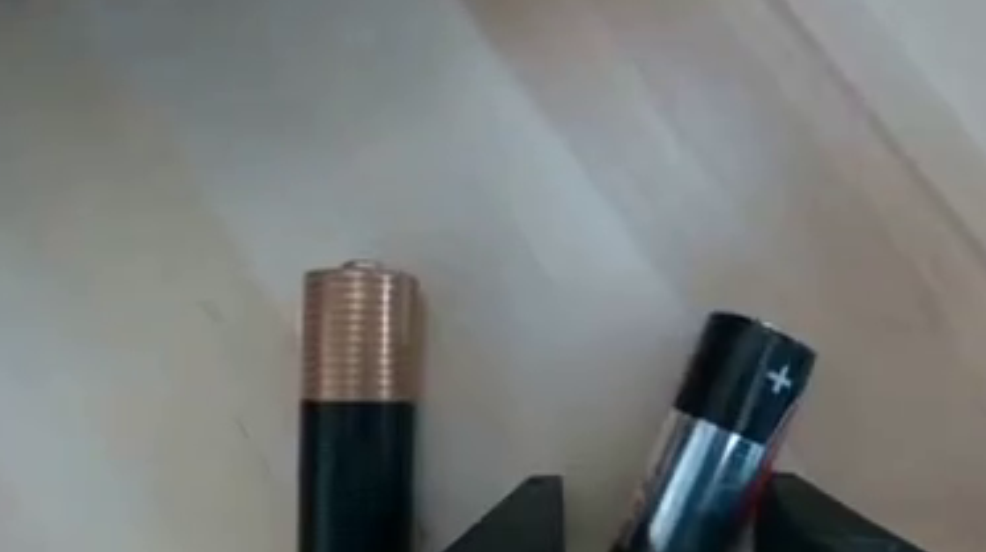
(1) Would nudging the dark copper-capped battery seen at (360,460) rightward in the camera's view give it more room from the silver-and-black battery seen at (704,429)?
Solution: No
(2) Sweeping the dark copper-capped battery seen at (360,460) away from the silver-and-black battery seen at (704,429) means moving it which way in the image, right or left?
Solution: Left
